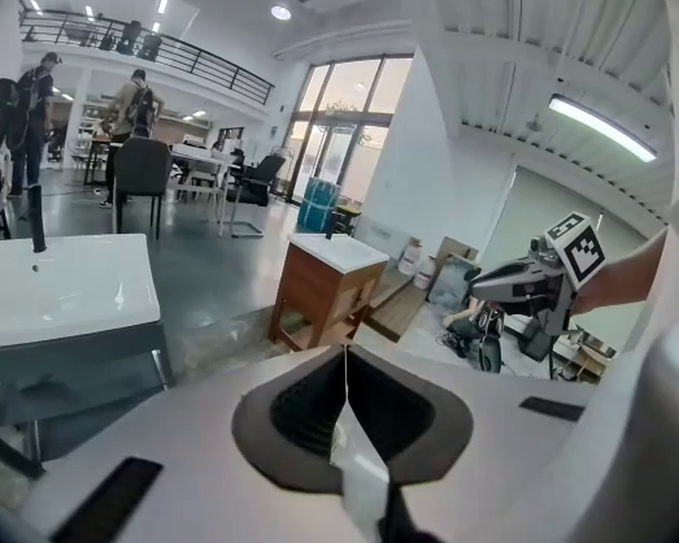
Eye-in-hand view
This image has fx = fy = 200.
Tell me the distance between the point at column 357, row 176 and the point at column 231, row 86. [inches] 186.6
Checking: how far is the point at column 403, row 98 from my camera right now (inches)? 116.3
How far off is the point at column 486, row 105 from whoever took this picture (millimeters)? 1668
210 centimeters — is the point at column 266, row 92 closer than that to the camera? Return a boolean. False
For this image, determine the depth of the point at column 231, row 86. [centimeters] 378.9
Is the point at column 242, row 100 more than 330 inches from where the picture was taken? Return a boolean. False
